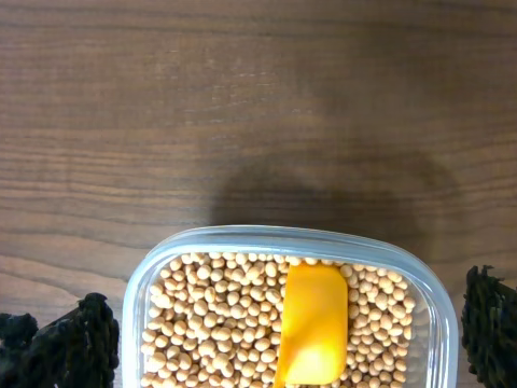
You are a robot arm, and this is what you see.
### tcp to the yellow scoop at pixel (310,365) along the approach axis, how far
(a) 4.1 centimetres
(b) 7.7 centimetres
(a) 4.1 centimetres

### Which way and how far, horizontally and vertically, to line the fingers up with the yellow scoop?
(a) right: 1.5 centimetres / down: 6.9 centimetres
(b) right: 1.5 centimetres / up: 6.9 centimetres
(a) right: 1.5 centimetres / down: 6.9 centimetres

